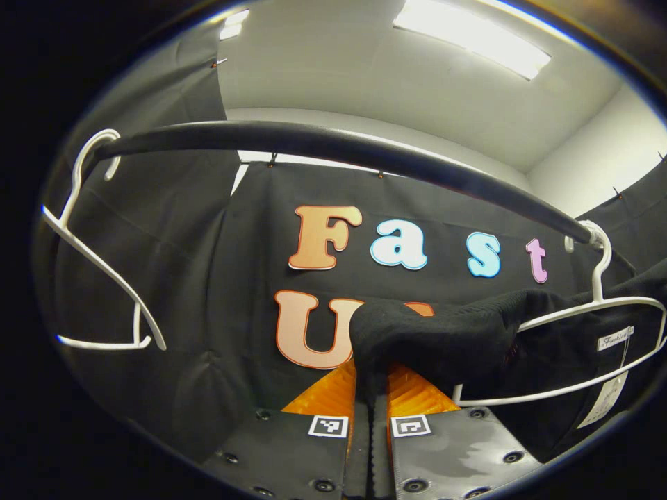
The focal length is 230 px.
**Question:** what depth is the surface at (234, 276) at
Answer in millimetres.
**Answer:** 725

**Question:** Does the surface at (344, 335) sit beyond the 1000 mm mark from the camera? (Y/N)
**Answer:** N.

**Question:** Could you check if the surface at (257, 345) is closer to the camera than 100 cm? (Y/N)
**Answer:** Y.

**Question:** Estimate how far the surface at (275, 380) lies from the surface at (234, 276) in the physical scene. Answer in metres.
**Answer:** 0.430

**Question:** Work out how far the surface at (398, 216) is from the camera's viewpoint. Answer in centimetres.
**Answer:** 83.5

